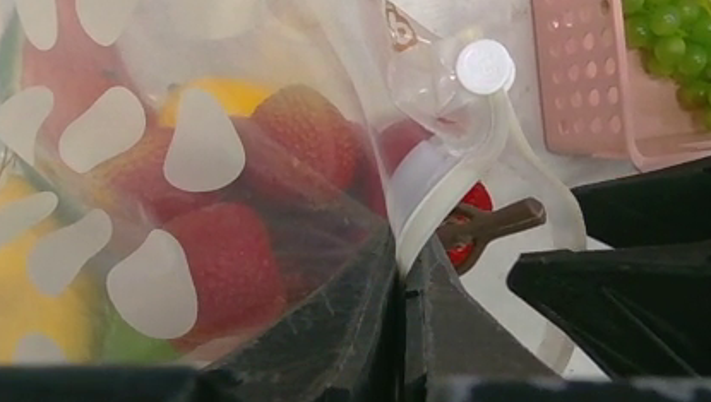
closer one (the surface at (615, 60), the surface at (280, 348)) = surface at (280, 348)
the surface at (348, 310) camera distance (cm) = 9.9
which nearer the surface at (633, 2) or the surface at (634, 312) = surface at (634, 312)
